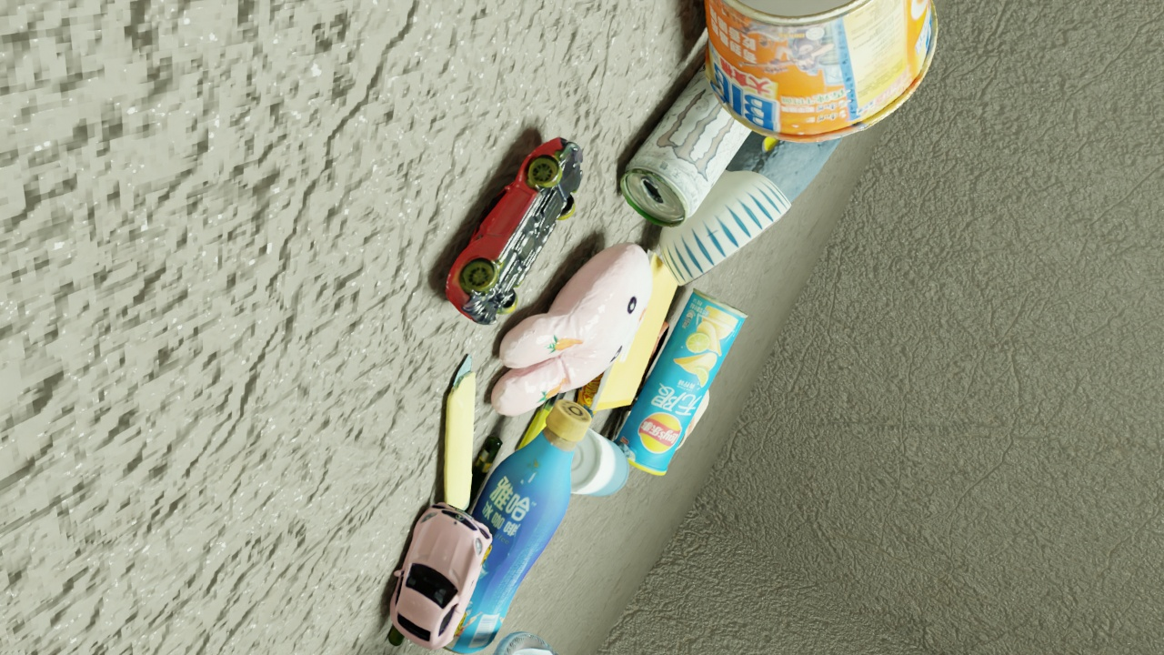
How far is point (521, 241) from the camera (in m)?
0.416
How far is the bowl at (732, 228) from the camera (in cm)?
71.5
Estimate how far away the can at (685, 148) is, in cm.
60.2
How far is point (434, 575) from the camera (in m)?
0.568
